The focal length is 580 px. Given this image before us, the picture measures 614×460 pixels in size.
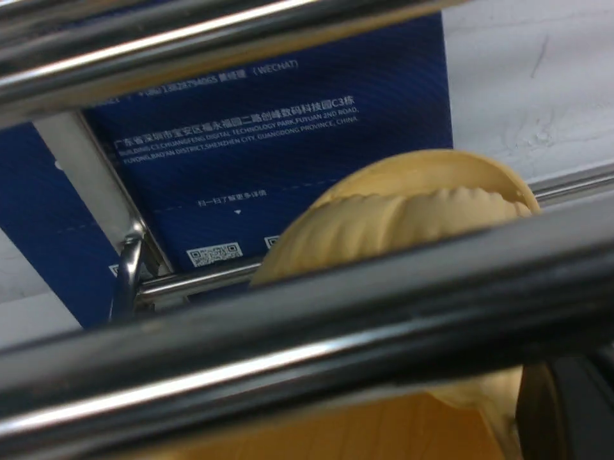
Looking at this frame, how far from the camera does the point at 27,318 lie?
0.38 metres

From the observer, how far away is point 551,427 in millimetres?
93

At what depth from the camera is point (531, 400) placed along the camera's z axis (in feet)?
0.35

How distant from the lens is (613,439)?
82 millimetres

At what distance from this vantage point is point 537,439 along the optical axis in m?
0.10

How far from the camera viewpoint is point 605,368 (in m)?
0.10

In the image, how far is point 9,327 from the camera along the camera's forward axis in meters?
0.37

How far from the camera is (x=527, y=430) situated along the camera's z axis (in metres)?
0.11
